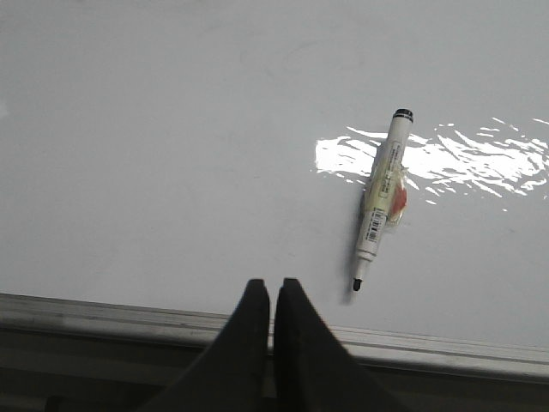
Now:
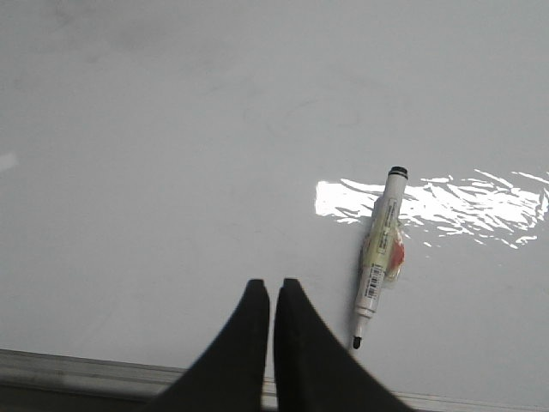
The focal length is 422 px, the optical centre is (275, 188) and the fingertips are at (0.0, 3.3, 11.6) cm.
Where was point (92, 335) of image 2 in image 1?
[92, 278]
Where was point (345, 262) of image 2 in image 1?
[346, 208]
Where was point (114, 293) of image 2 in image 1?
[112, 238]
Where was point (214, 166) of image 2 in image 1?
[211, 112]
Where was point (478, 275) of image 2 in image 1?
[481, 220]
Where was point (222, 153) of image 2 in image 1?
[219, 98]
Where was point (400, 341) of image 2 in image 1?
[400, 283]
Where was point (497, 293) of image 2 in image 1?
[500, 238]
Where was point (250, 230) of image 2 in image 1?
[248, 176]
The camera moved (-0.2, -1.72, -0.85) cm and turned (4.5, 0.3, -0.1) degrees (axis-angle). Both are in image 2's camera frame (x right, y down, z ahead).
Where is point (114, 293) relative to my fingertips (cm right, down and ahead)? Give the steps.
Same point in image 1: (112, 238)
Lens distortion: small
Corrected for the turn = (112, 238) rotated by (-4.5, -0.3, 0.1) degrees = (107, 272)
Parallax in y = 272 − 293 = -21 px
Pixels from centre = 272 − 188 = 84 px
Depth = (focal length × move down − pixels from centre × move ahead) ÷ parallax = (422 × (-1.72) − 84 × (-0.85)) ÷ (-21) = (-725.84 − (-71.4)) ÷ (-21) = -654.44 ÷ (-21) = 31.2 cm
Right of the camera ≈ -11.8 cm
Down from the camera ≈ 7.6 cm
From the fingertips = (right, down, depth) − fingertips = (-11.8, 7.6, 31.2) − (0.0, 3.3, 11.6) = (-11.8, 4.3, 19.6) cm
Between the fingers? no
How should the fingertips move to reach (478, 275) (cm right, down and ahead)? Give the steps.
Same point in image 1: (481, 220)
Lens distortion: small
Corrected for the turn = (481, 220) rotated by (-4.5, -0.3, 0.1) degrees = (480, 254)
Parallax in y = 254 − 275 = -21 px
Pixels from centre = 254 − 188 = 66 px
Depth = (focal length × move down − pixels from centre × move ahead) ÷ parallax = (422 × (-1.72) − 66 × (-0.85)) ÷ (-21) = (-725.84 − (-56.1)) ÷ (-21) = -669.74 ÷ (-21) = 31.9 cm
Right of the camera ≈ 15.2 cm
Down from the camera ≈ 6.4 cm
From the fingertips = (right, down, depth) − fingertips = (15.2, 6.4, 31.9) − (0.0, 3.3, 11.6) = (15.2, 3.1, 20.3) cm
Between the fingers? no
